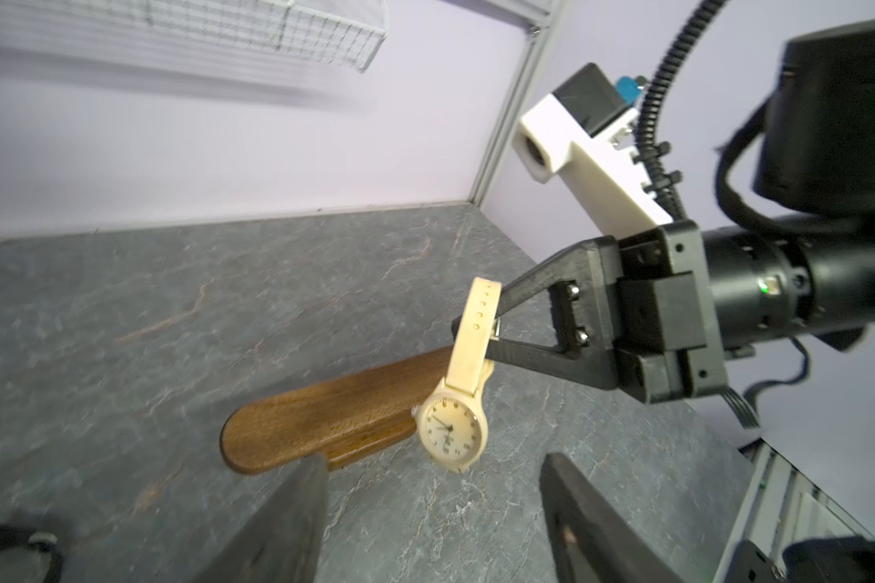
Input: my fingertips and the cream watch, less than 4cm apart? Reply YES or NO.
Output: NO
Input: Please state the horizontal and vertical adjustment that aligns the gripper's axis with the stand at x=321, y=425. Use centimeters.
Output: Left 8.8cm and down 12.8cm
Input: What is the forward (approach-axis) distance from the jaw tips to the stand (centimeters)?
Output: 13.1cm
